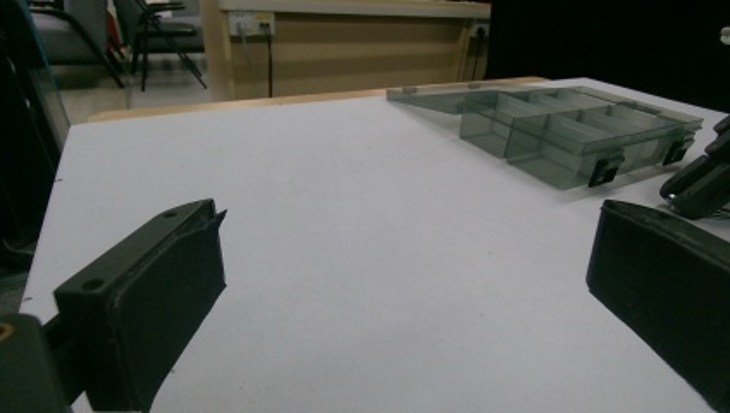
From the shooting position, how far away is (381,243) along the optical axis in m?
0.225

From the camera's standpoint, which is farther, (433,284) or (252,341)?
(433,284)

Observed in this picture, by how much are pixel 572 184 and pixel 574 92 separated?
193 mm

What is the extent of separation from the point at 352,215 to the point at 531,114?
0.728 ft

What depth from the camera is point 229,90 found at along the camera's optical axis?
1.261 m

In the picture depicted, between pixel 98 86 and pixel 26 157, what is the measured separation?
1676 mm

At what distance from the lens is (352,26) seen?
1.299 metres

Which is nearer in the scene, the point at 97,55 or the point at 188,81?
the point at 97,55

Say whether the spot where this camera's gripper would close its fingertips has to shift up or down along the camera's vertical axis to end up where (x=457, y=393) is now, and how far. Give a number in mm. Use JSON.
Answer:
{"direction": "down", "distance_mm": 71}

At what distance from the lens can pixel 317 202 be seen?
260 millimetres

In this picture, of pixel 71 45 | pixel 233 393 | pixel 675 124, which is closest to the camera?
pixel 233 393

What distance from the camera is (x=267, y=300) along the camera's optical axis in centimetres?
17.9

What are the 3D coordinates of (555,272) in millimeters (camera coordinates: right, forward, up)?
(108, 212, -38)

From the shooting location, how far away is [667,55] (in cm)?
71.5

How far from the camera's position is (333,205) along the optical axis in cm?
25.7

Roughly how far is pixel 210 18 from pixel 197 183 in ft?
3.727

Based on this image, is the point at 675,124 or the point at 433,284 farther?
the point at 675,124

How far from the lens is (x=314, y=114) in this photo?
41.8 cm

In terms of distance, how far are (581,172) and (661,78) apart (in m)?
0.642

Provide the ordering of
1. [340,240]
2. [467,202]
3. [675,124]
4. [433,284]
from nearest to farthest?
[433,284]
[340,240]
[467,202]
[675,124]

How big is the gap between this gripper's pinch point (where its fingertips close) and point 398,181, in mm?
185

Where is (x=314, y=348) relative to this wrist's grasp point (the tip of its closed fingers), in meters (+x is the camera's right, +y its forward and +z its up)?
(-0.031, 0.046, -0.058)

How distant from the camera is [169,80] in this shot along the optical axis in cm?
266.8

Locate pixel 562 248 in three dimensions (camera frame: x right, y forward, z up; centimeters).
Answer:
(12.3, 23.2, -2.6)

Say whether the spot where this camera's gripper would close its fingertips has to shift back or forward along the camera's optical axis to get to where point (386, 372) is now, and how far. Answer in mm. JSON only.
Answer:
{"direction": "forward", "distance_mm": 39}

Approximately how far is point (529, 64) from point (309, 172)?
853 mm

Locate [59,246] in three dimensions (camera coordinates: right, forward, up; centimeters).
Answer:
(-16.7, 20.2, -2.2)
